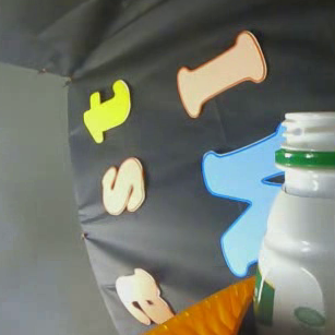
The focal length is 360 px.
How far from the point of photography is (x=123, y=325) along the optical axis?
1238mm

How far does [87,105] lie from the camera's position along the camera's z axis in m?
1.376

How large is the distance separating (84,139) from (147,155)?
1.302 ft

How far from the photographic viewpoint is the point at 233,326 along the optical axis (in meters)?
0.104

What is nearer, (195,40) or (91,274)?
(195,40)

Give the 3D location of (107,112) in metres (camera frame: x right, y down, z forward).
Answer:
(-0.225, -0.208, 1.268)

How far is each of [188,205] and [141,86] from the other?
46.6cm

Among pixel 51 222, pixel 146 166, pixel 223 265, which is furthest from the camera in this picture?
pixel 51 222

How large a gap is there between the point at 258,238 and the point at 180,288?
338 mm

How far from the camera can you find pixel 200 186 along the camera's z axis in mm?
953

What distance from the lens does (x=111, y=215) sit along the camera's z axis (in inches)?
48.70

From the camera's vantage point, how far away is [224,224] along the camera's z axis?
35.12 inches

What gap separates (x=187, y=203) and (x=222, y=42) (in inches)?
20.04

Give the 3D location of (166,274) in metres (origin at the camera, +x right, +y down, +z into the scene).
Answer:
(-0.029, 0.358, 1.047)

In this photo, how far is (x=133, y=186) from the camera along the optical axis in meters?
1.147

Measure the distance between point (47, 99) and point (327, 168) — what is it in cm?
156.4

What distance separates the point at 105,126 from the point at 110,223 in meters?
0.374

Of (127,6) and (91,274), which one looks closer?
(127,6)

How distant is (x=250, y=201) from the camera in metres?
0.839

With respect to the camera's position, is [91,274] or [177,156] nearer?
[177,156]

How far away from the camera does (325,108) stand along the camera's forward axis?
2.343ft

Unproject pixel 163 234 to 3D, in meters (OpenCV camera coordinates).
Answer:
(-0.024, 0.222, 1.052)

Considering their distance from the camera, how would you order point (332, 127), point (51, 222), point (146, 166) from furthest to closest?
point (51, 222)
point (146, 166)
point (332, 127)
